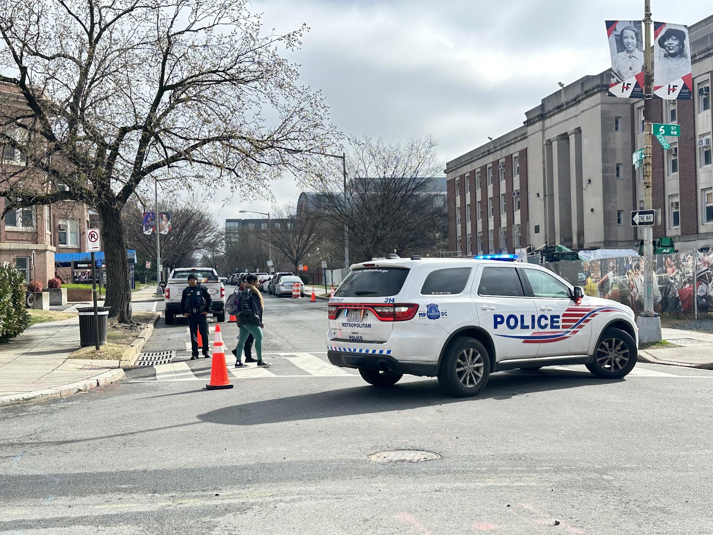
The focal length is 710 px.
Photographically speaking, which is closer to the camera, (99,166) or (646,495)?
(646,495)

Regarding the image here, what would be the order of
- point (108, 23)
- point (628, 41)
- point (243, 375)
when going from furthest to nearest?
point (108, 23), point (628, 41), point (243, 375)

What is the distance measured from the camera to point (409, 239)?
4488 centimetres

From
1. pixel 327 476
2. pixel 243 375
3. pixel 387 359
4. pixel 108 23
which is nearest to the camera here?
pixel 327 476

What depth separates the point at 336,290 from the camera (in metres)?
9.93

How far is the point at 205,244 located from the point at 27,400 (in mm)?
63921

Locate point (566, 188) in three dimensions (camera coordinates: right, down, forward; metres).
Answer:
(14.74, -5.56, 50.16)

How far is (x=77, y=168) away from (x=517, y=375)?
12.6m

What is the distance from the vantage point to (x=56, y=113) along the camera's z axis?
1798 cm

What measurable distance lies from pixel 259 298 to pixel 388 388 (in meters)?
4.35

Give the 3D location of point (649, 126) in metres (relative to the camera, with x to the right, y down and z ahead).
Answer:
(6.75, -3.24, 16.45)

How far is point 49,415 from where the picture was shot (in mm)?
8984

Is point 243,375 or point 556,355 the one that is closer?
point 556,355

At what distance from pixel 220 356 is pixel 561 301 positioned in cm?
517

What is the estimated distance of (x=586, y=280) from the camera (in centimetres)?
2661

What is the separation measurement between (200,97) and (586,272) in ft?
50.5

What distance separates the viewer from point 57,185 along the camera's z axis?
27.0 metres

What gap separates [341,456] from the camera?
21.0 feet

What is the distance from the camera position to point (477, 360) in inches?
372

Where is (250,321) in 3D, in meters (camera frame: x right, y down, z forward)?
(-2.01, 1.03, 13.58)

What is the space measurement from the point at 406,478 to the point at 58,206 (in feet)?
74.5

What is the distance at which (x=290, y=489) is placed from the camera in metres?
5.41

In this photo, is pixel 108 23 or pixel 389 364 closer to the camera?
pixel 389 364
